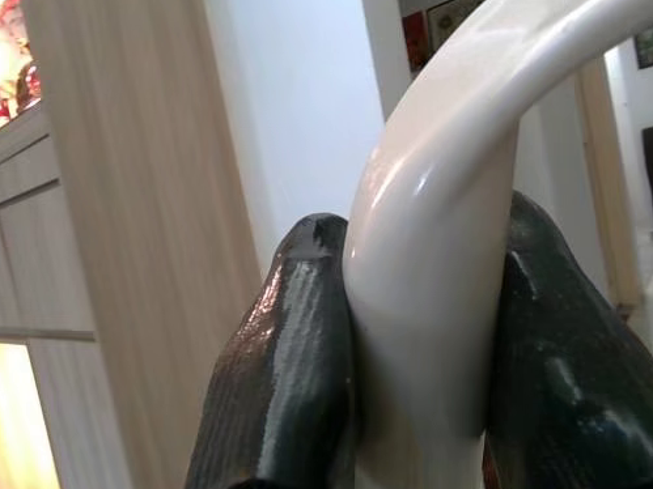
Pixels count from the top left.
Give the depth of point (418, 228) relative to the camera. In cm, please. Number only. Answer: 6.0
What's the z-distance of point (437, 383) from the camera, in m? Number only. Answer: 0.068
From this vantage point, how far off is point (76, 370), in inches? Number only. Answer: 39.0
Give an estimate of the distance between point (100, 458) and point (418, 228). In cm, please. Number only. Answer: 112.1
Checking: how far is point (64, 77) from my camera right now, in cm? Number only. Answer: 97.8
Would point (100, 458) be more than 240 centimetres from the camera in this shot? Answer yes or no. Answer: No.
